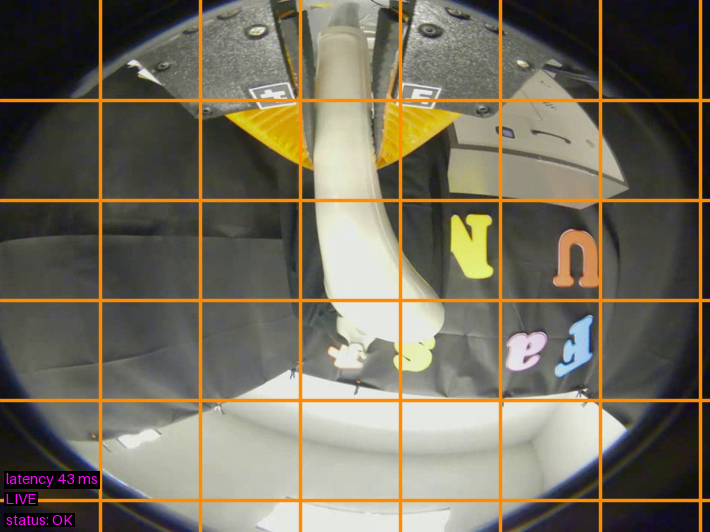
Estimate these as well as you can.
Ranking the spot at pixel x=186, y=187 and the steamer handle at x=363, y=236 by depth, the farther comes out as the spot at pixel x=186, y=187.
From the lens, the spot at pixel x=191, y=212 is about 23.1 inches away.
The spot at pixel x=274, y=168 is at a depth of 35.3 inches.
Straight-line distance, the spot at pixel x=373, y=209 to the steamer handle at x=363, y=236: 0.7 inches.
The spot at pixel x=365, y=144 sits 4.2 inches from the camera.
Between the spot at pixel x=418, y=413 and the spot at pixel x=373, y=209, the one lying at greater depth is the spot at pixel x=418, y=413.
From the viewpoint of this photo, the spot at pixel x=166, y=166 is 18.4 inches away.
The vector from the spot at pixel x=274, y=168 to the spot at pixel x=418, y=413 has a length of 62.9 inches.
